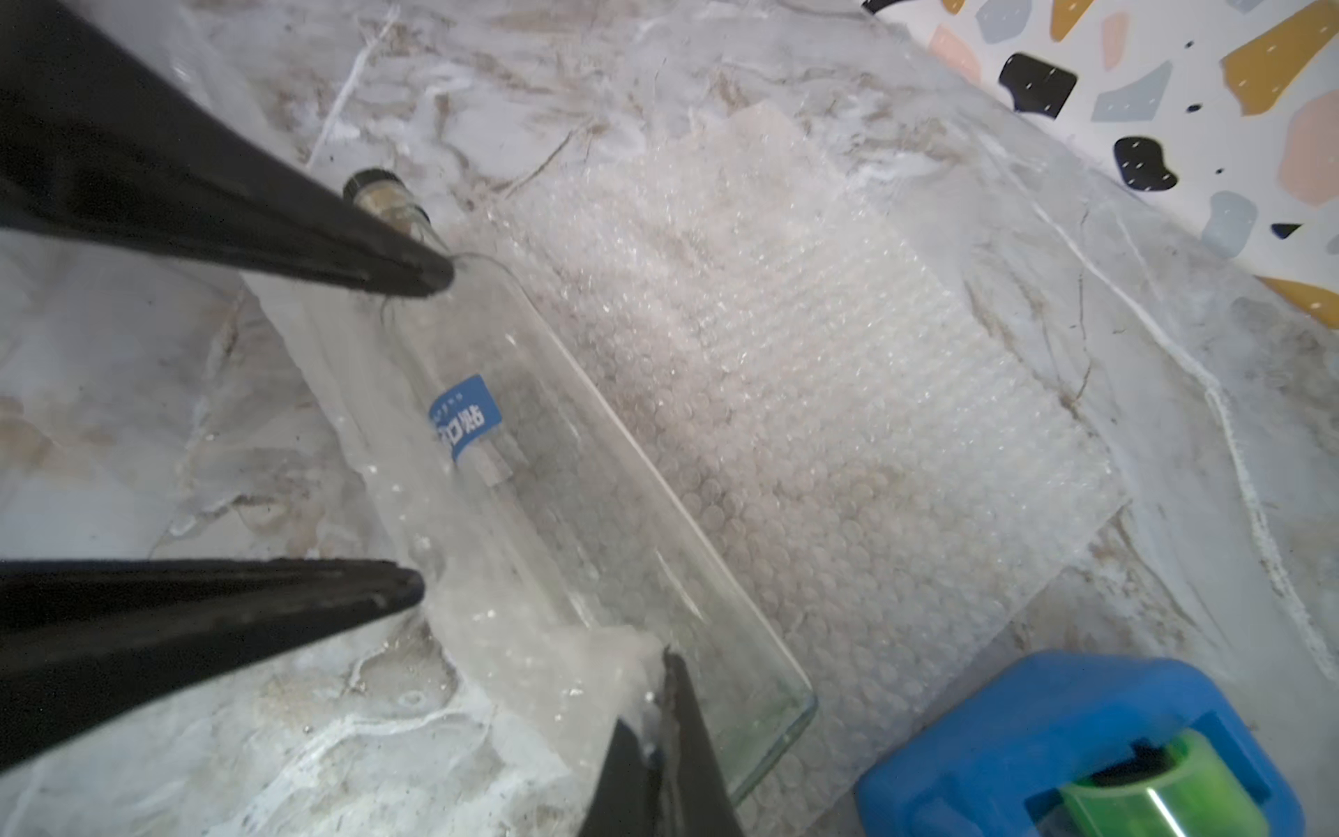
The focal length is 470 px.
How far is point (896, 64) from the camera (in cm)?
38.2
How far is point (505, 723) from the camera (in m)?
0.169
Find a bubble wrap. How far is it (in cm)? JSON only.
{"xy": [886, 475], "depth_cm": 22.7}
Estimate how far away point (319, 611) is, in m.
0.066
